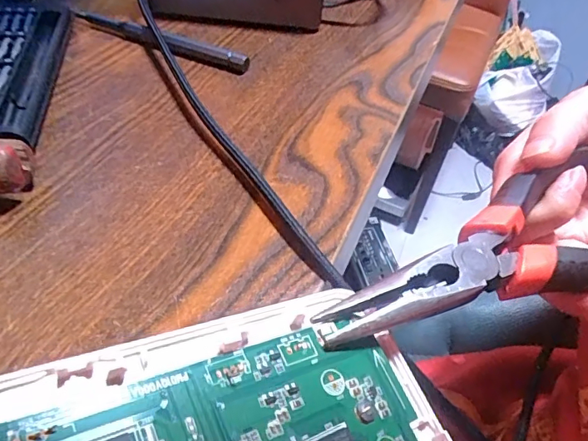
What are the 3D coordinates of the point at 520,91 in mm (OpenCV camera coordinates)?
(633, -360, 1374)

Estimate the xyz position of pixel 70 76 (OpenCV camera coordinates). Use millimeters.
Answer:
(-132, -84, 298)

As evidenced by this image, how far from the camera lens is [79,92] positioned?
0.946ft

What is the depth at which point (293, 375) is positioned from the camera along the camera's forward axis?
0.13 metres

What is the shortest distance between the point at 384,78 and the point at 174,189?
6.91 inches

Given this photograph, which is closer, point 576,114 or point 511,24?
point 576,114

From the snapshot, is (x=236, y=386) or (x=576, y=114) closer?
(x=236, y=386)

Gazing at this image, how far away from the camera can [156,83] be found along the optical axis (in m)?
0.30

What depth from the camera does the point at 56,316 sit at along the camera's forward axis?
180 mm

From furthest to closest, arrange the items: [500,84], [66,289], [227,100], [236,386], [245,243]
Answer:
1. [500,84]
2. [227,100]
3. [245,243]
4. [66,289]
5. [236,386]

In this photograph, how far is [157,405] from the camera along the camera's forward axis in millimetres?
109

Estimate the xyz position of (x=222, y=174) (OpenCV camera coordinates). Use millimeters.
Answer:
(-36, -23, 248)

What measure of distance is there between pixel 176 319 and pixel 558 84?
1.51m

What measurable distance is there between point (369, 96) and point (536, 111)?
1.34 m

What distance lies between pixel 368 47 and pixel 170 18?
14.8cm

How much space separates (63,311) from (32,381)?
0.265 feet

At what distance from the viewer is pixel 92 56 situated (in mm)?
319

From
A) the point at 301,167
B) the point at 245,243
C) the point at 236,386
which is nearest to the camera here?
the point at 236,386

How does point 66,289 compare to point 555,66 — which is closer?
point 66,289

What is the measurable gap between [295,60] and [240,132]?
0.307ft

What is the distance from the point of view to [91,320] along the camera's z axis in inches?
7.06

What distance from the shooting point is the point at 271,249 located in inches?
8.38

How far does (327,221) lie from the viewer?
22.9 centimetres
